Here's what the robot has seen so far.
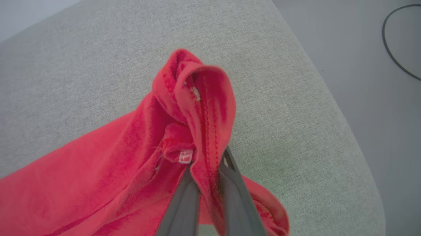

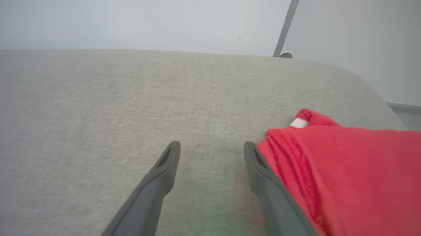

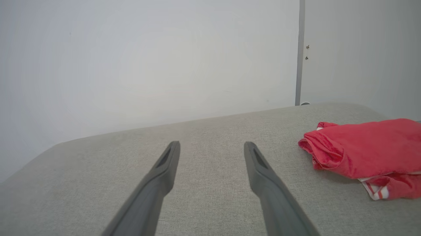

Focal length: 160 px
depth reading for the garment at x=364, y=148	22.4 cm
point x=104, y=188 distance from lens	30.8 cm
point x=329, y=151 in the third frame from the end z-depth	15.6 cm
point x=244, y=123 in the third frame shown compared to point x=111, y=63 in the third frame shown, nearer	Point x=244, y=123 in the third frame shown
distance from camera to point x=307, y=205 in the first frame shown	15.5 cm
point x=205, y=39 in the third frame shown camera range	53.4 cm
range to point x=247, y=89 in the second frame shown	22.1 cm
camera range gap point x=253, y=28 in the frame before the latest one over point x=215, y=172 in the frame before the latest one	25.4 cm
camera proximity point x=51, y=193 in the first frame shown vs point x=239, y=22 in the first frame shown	Point x=51, y=193 in the first frame shown
